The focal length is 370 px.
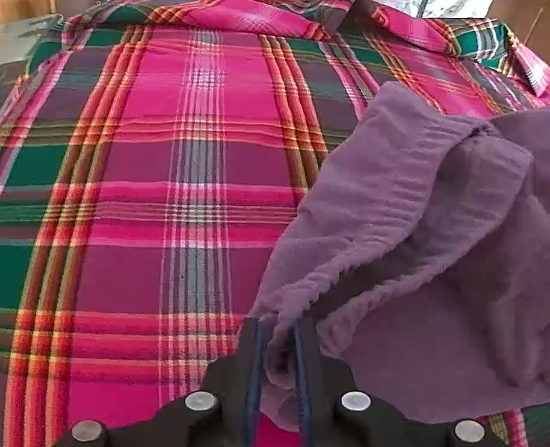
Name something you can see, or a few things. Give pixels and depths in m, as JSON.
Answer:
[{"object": "purple fleece garment", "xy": [465, 243], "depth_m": 0.148}, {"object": "plaid bed", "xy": [164, 201], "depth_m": 0.195}]

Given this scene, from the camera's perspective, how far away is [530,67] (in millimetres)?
442

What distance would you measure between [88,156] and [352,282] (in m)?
0.171

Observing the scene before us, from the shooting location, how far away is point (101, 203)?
186 mm

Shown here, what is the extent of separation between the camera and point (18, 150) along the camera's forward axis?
0.198m

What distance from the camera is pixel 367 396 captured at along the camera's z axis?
0.076 meters

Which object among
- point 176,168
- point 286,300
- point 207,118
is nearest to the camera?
point 286,300

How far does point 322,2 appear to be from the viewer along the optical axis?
15.10 inches

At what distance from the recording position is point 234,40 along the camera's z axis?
1.120ft

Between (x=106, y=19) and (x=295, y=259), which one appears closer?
(x=295, y=259)

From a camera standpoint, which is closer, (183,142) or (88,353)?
(88,353)

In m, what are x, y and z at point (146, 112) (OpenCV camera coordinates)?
(-0.090, -0.078, 0.240)

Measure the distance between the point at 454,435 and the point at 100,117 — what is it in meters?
0.258

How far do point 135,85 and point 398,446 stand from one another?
0.282 meters

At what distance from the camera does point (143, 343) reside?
14.5 cm

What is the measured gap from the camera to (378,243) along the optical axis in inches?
5.81

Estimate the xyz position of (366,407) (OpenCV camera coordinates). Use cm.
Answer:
(2.0, 4.0, 7.3)

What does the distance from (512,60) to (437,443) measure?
60.7 cm
